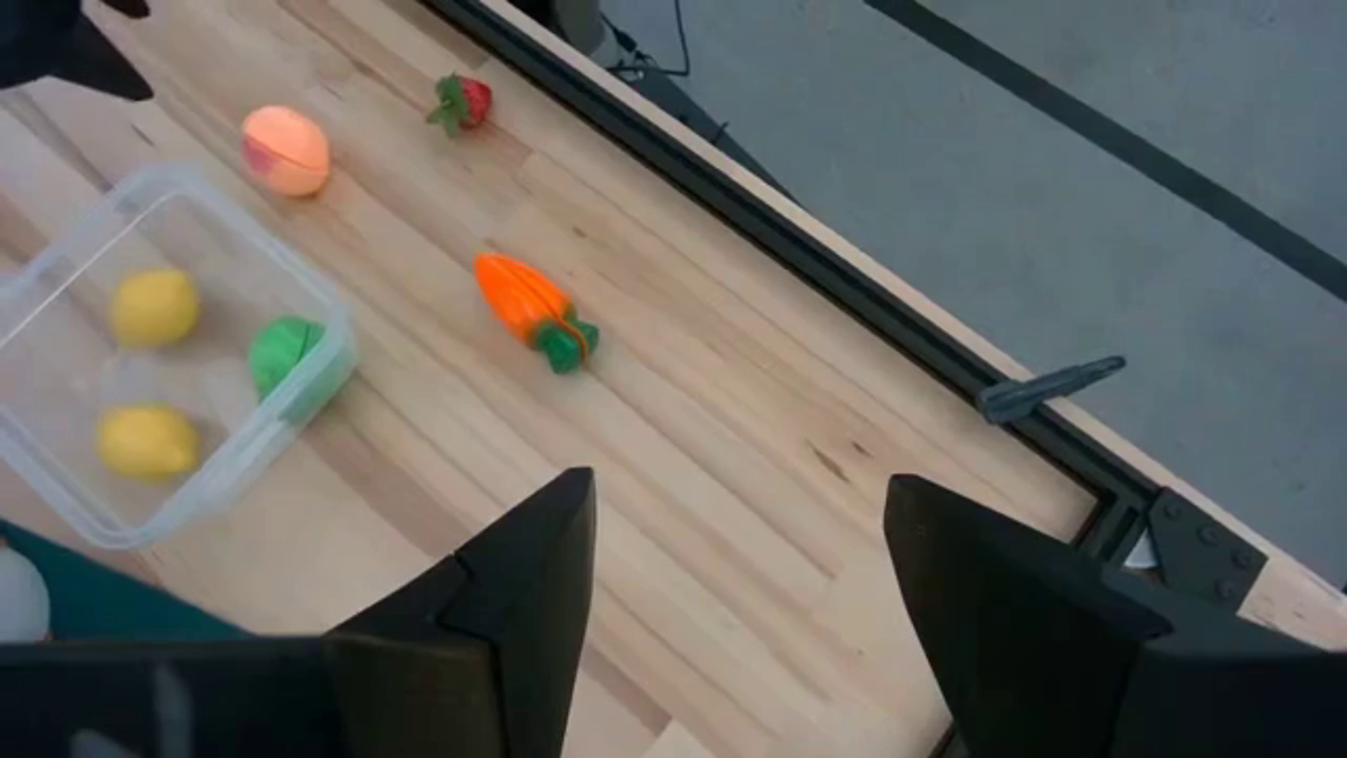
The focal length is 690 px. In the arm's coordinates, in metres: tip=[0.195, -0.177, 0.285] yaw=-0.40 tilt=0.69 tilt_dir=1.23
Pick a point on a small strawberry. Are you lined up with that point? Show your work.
Small strawberry: pixel (466, 95)
Where the gripper would land if lowered vertically: (710, 585)
Error right in the image ≈ -0.156 m
Error up in the image ≈ 0.307 m
Image right, in the arm's axes = (cos(yaw), sin(yaw)) = (cos(-0.40), sin(-0.40)) = (0.921, -0.389)
Image up, in the arm's axes = (-sin(yaw), cos(yaw)) = (0.389, 0.921)
Move = error right * image right + error up * image up = -0.156 * (0.921, -0.389) + 0.307 * (0.389, 0.921) = (-0.024, 0.343) m
Goal = tip + move = (0.195, -0.177) + (-0.024, 0.343) = (0.171, 0.166) m
Distance to move = sqrt((-0.024)^2 + 0.343^2) = 0.344 m
Lined up (within 0.02 m)? 0.344 >= 0.02, so no
